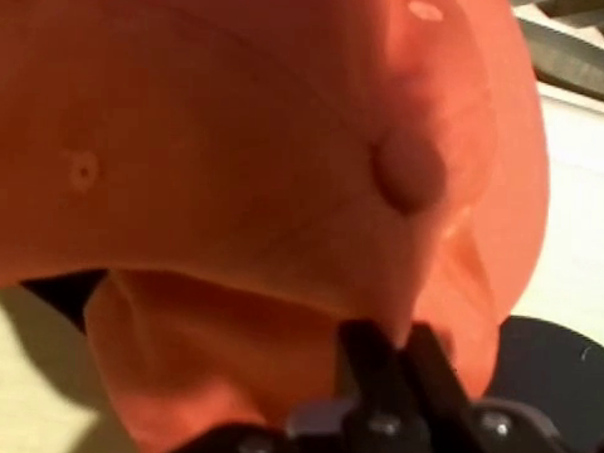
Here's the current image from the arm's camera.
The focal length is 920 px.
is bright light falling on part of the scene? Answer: yes, it is
From where this photo was taken, how far away is the cap at (184, 105)? Roughly is fine. Answer: It's about 17 cm away.
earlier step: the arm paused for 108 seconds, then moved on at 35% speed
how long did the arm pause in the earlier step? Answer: 108 seconds
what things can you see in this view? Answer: an orange cap, the dark gripper fingers, a black rounded thing at the lower right and a pale surface underneath.
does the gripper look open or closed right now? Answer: mostly closed
Less than 20 cm from the camera: is that where point (208, 160) is? (yes/no) Answer: yes
